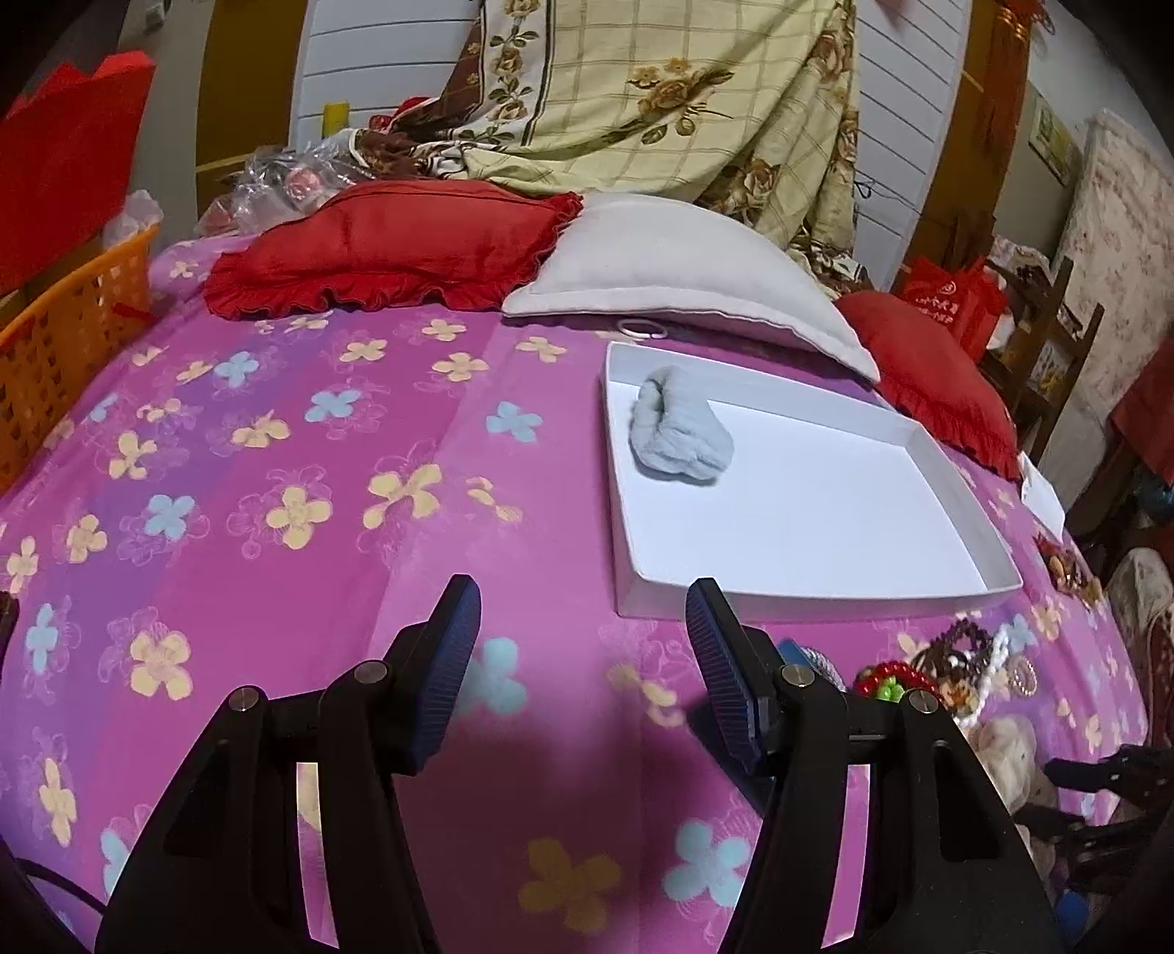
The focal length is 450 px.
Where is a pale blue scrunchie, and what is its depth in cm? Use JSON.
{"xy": [679, 435], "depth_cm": 24.5}
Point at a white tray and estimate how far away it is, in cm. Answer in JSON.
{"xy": [841, 511], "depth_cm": 28.3}
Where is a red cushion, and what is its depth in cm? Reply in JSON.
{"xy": [409, 240], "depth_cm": 37.3}
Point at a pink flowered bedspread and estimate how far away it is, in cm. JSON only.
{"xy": [250, 501], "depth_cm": 19.5}
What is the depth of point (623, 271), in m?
0.39
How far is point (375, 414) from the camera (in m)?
0.26
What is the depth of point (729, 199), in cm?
79.3
